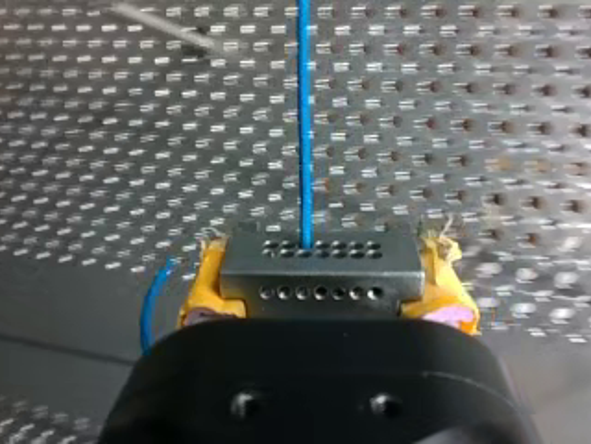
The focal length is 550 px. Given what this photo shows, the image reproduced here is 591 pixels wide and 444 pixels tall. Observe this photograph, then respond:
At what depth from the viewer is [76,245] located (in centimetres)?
40.4

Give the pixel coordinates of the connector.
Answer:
[318,269]

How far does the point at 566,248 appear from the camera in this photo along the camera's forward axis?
295mm

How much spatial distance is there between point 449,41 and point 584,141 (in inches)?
3.53

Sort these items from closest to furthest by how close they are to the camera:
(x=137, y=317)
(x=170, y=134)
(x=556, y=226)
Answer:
(x=556, y=226)
(x=170, y=134)
(x=137, y=317)

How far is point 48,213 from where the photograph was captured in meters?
0.408

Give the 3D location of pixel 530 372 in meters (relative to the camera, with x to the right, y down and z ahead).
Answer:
(0.133, 0.085, 0.308)

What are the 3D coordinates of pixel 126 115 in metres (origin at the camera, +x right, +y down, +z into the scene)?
(-0.113, -0.071, 0.376)

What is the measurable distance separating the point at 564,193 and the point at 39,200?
0.349 meters

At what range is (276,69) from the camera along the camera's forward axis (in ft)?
1.110

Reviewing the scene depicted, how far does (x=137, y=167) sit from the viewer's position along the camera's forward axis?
37.9 cm

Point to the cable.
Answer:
(305, 121)

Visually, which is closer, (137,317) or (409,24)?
(409,24)

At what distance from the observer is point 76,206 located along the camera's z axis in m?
0.400

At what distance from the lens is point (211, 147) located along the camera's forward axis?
361 mm

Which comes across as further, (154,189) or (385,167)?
(154,189)

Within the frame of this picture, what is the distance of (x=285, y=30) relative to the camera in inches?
13.14

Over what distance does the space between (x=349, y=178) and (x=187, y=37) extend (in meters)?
0.125

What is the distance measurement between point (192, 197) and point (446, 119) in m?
0.168
